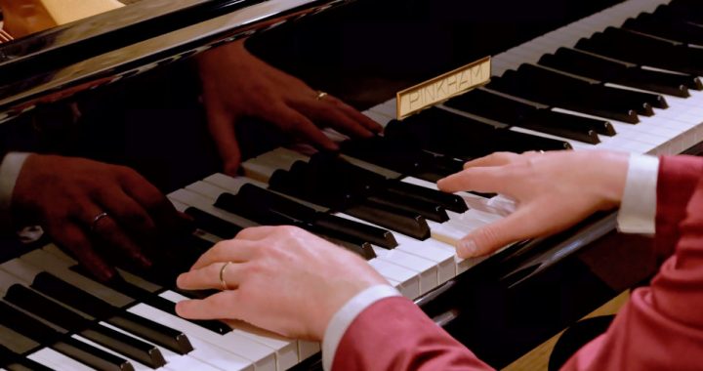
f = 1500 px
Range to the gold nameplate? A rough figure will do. 1024 mm
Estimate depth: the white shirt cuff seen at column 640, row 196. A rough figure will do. 900 mm
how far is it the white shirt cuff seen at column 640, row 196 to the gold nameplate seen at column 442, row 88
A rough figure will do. 182 mm
